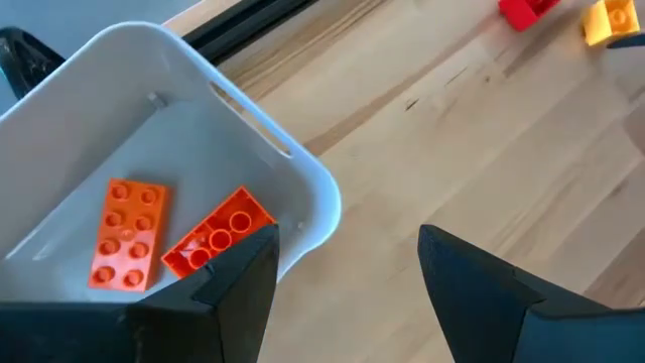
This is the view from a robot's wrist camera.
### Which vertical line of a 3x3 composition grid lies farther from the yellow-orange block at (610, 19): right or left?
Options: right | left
left

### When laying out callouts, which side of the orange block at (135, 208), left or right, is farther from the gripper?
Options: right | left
left

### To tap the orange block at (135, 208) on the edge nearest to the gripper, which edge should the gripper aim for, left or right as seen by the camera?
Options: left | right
right

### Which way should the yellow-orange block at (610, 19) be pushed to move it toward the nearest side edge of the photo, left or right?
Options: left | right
right

